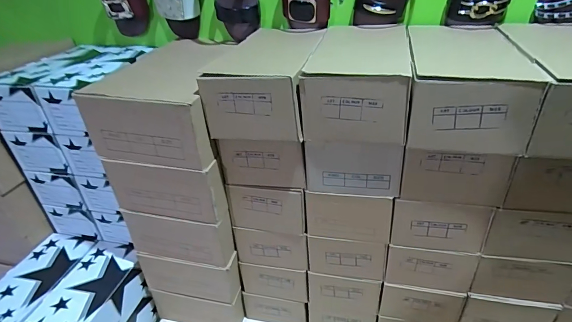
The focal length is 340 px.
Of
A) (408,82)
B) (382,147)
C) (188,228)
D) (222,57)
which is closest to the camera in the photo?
(408,82)

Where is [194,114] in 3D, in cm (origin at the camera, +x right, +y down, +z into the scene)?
(-12.8, -6.4, 47.3)

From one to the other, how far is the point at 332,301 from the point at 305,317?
0.287 feet

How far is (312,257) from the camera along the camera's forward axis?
0.63 metres

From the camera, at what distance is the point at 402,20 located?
0.63 metres

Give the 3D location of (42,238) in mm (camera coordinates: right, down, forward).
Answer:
(-559, 178, 778)

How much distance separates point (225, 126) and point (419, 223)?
0.34m

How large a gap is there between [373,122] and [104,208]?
0.60 m

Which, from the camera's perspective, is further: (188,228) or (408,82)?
(188,228)

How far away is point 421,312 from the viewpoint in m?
0.65

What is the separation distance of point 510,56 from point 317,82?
0.26 m

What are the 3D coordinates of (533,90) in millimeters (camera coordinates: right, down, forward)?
(277, -79, 380)

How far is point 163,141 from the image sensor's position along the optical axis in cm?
51.0

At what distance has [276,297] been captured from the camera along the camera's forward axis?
2.386 ft

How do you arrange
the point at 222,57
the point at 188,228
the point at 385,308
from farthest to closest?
the point at 385,308, the point at 188,228, the point at 222,57

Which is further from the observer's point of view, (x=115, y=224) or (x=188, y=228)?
(x=115, y=224)

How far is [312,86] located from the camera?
44.2cm

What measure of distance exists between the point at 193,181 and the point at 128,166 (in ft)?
0.39

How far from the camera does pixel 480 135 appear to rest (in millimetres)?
427

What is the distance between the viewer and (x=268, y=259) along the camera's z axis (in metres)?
0.67

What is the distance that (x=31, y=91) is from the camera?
0.57m

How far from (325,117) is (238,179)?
0.647 ft

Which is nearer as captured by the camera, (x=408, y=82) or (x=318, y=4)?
(x=408, y=82)
